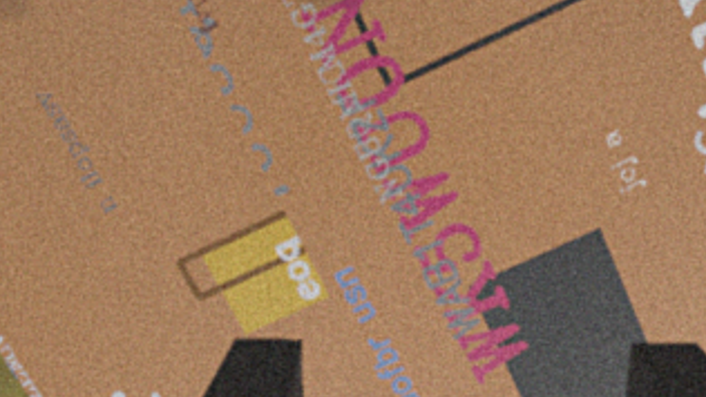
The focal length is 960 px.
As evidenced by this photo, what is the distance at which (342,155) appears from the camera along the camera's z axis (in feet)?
0.663

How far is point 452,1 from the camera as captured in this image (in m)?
0.194

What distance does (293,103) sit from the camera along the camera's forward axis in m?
0.199

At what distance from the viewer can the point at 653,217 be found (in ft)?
0.675

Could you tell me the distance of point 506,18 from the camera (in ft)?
0.639

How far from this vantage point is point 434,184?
0.668 feet

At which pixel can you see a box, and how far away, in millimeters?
(508, 186), 204 millimeters

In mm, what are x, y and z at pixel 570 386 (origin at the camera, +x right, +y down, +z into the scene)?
(50, 43, 216)

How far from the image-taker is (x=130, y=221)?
206 millimetres

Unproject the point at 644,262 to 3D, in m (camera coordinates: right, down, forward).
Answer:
(0.064, 0.014, 0.208)

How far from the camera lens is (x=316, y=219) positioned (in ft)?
0.675
